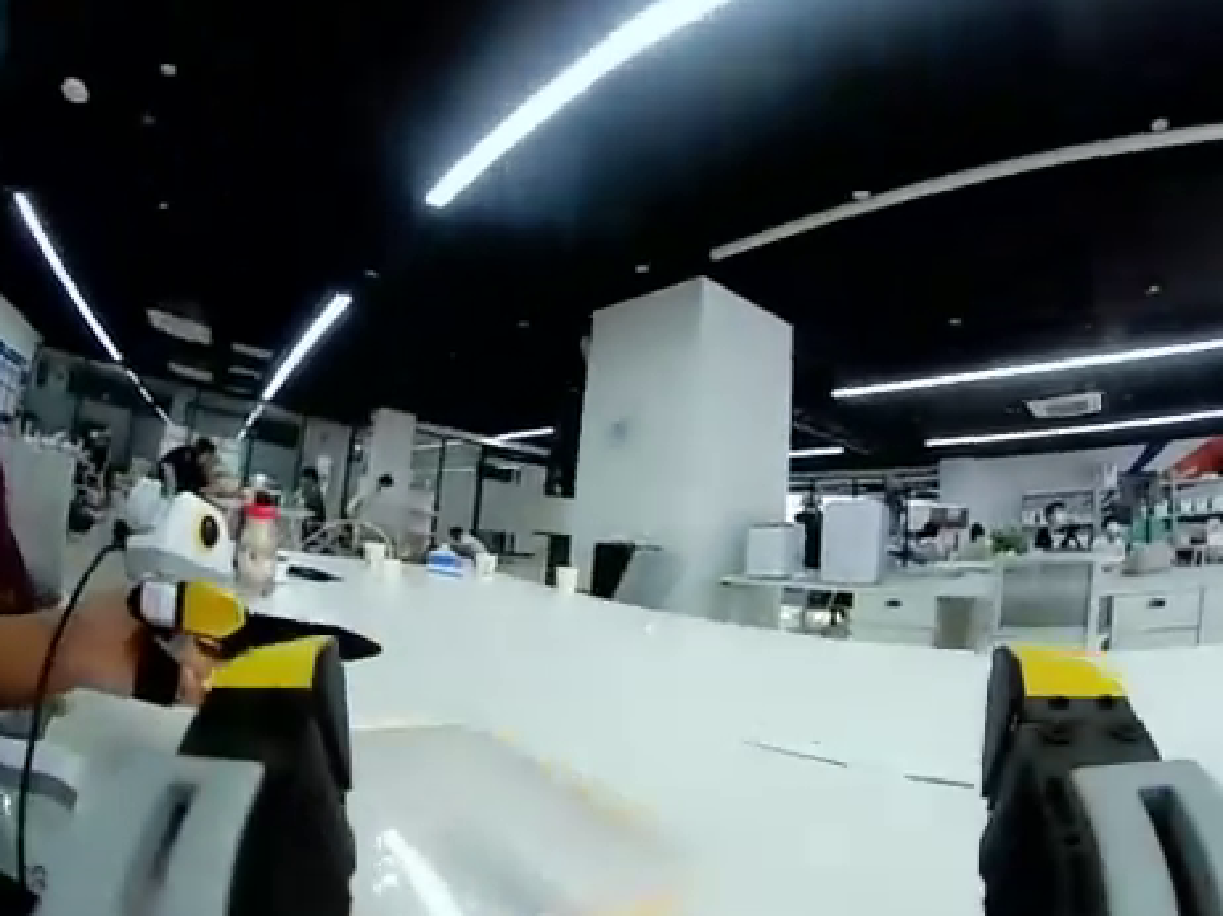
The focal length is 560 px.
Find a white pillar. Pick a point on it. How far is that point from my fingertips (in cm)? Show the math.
Where the fingertips would meet: at (712, 639), depth ≈ 12.8 cm
White pillar: at (692, 364), depth ≈ 336.9 cm
Forward = object depth - fingertip depth = 336.9 - 12.8 = 324.1 cm
Right of the fingertips ≈ 14.5 cm
Down from the fingertips ≈ -34.2 cm
Straight-line distance = √(forward² + right² + down²) = √(324.1² + 14.5² + (-34.2)²) = 326.2 cm
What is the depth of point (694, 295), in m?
3.481
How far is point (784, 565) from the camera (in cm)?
275.5
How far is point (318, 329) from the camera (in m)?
4.129
